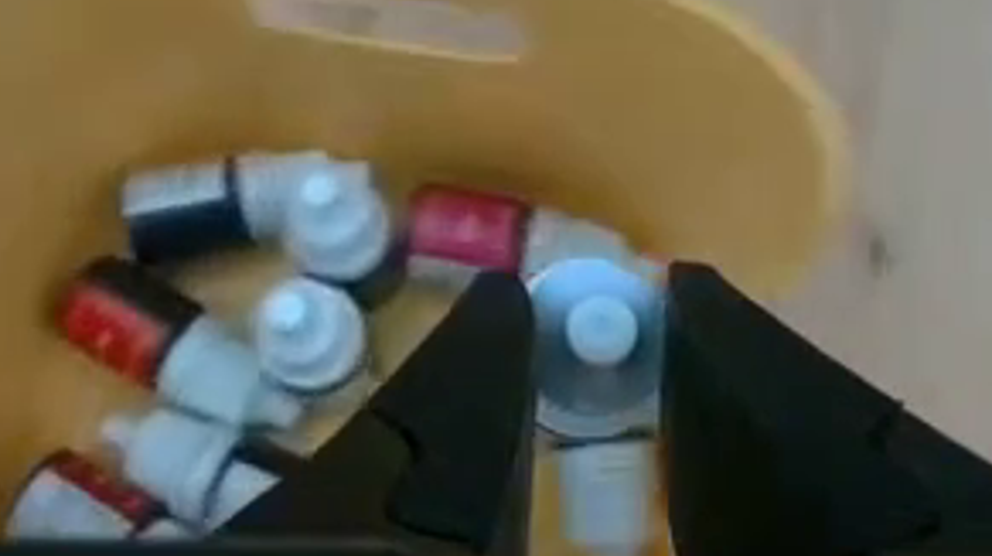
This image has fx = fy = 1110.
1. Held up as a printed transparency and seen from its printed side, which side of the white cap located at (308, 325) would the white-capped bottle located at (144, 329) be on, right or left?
left
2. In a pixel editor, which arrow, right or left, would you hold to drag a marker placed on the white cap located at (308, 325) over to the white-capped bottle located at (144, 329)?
left
